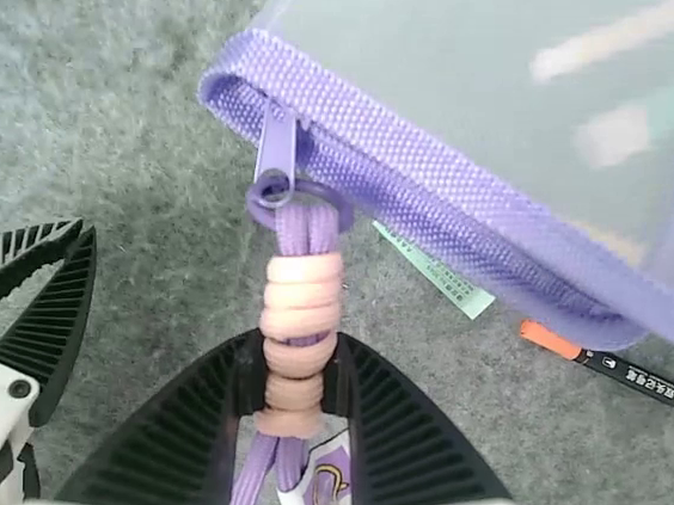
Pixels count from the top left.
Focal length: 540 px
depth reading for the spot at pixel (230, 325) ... 244 mm.
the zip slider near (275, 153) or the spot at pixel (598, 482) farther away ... The spot at pixel (598, 482).
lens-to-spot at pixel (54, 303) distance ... 179 mm.
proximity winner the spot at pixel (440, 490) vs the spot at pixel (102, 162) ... The spot at pixel (440, 490).
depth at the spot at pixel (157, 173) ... 234 mm.
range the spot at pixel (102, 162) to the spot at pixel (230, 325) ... 90 mm.
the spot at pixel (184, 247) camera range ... 238 mm.
